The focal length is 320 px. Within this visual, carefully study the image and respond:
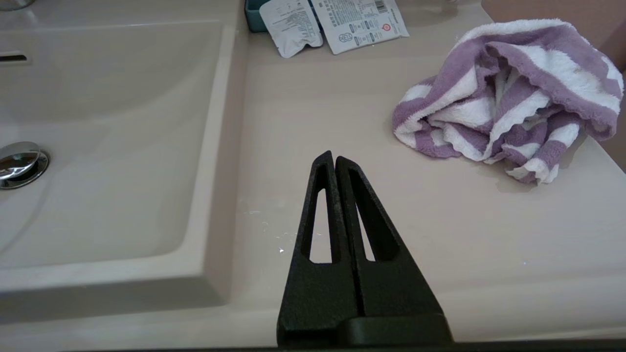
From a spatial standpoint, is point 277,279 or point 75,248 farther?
point 75,248

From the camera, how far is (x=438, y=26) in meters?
0.434

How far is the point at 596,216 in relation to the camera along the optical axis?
260 mm

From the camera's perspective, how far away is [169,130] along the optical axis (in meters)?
0.373

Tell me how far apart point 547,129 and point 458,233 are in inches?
5.01

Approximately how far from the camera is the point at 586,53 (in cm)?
26.4

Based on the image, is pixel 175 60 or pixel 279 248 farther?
pixel 175 60

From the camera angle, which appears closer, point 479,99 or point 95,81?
point 479,99

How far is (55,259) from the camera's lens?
290 mm

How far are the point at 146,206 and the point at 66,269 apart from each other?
0.407ft

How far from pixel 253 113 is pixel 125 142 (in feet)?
0.570

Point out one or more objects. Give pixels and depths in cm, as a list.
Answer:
- counter [342, 122]: 33.2 cm
- crumpled purple-and-white striped towel [508, 93]: 27.9 cm

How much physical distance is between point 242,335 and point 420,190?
19.0 cm

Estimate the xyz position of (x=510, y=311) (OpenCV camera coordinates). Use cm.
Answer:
(13.9, 9.5, 22.0)

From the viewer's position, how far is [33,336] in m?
0.224

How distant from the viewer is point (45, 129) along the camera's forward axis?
42.2cm

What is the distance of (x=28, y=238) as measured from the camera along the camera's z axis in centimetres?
31.1

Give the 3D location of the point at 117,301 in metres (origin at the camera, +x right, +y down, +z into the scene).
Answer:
(-0.137, 0.084, 0.210)
